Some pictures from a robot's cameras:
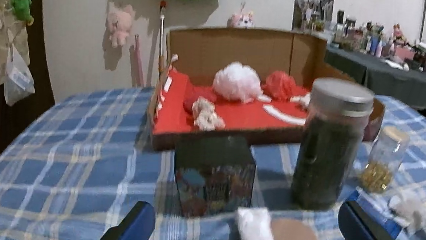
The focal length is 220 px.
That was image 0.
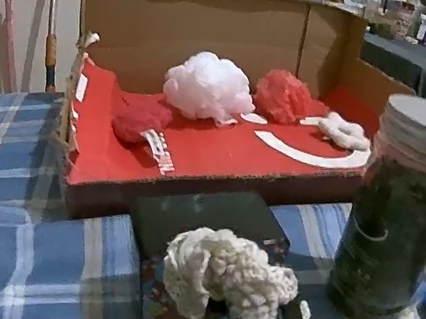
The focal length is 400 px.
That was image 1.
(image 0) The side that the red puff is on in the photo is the right.
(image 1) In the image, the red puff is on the right.
